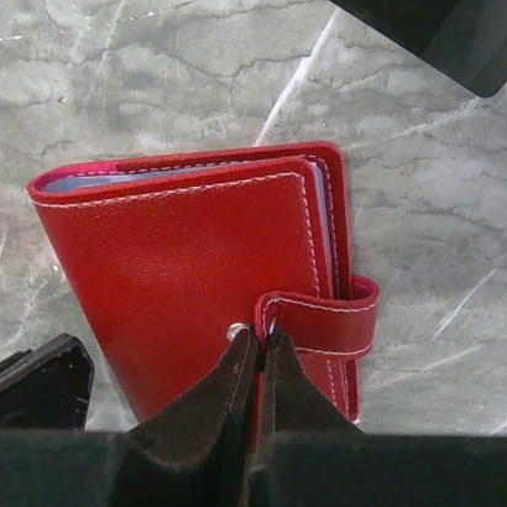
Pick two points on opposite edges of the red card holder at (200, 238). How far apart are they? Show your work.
Actual size ~ 8.2 cm
Edge pixels: (80, 302), (364, 278)
Size in the image = sqrt((364 - 80)**2 + (302 - 278)**2) = 285 px
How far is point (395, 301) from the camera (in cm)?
16.2
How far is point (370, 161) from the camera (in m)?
0.14
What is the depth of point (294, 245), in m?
0.14
